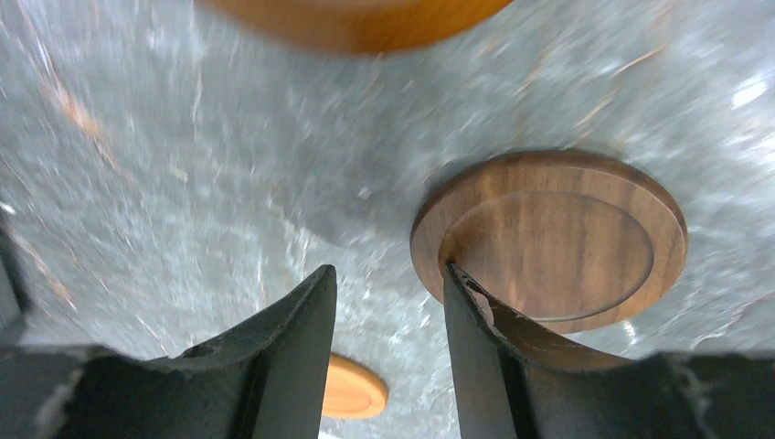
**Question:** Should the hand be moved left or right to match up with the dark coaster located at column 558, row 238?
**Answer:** right

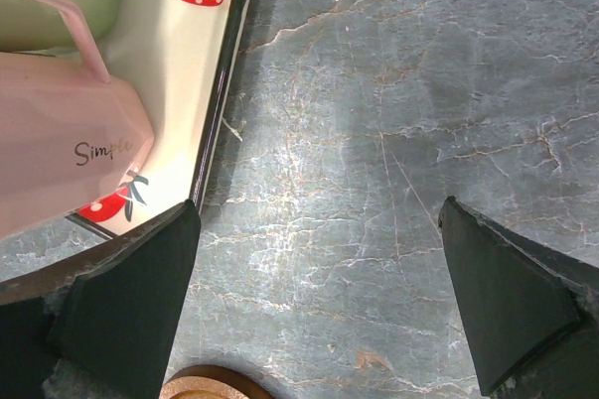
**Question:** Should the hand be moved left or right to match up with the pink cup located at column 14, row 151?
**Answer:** left

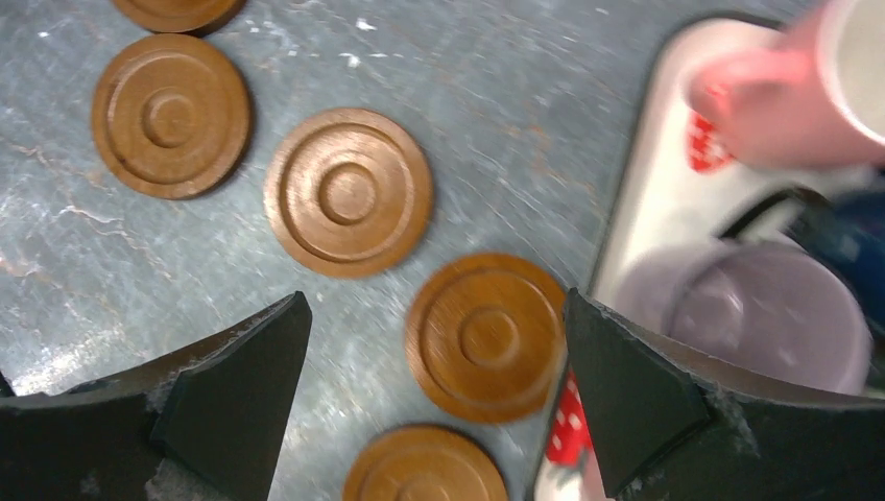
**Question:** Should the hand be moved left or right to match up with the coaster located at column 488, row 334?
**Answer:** right

